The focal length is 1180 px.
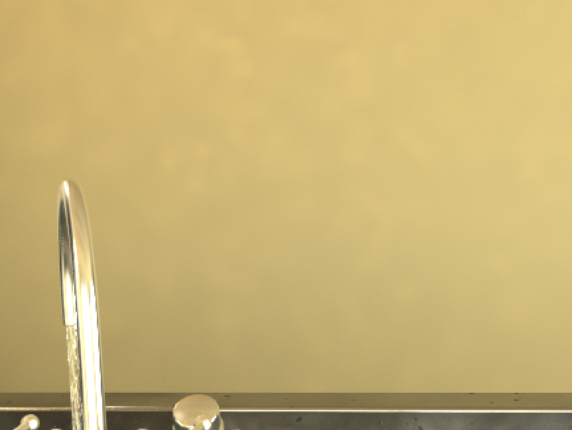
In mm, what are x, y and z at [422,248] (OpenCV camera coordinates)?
(503, 125, 4305)

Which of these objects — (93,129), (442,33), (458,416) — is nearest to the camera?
(458,416)

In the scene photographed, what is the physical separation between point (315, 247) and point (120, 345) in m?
0.86

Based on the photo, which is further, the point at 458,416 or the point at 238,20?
the point at 238,20

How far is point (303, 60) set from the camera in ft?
14.1

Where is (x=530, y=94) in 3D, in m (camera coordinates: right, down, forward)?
(0.87, -0.43, 4.16)

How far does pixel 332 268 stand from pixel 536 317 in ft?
2.54

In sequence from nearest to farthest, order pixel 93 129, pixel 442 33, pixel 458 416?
pixel 458 416, pixel 442 33, pixel 93 129

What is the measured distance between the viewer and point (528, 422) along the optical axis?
6.23 feet

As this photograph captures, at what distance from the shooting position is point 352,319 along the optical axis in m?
4.39

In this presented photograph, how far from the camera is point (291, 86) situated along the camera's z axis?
4.33 meters

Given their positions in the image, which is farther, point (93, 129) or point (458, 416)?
point (93, 129)

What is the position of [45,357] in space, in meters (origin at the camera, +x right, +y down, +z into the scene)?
(-0.92, 0.55, 4.64)

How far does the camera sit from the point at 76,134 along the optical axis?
14.8 ft

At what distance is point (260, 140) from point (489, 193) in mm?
863

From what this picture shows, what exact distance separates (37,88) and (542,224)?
1950 mm

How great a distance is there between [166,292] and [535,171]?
4.79ft

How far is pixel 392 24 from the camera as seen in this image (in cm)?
423

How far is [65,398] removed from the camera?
2.10 m

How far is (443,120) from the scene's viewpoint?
423cm

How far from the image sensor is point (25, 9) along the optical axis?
4.49 metres

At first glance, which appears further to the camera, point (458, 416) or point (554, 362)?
point (554, 362)

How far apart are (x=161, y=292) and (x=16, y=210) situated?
2.10 feet
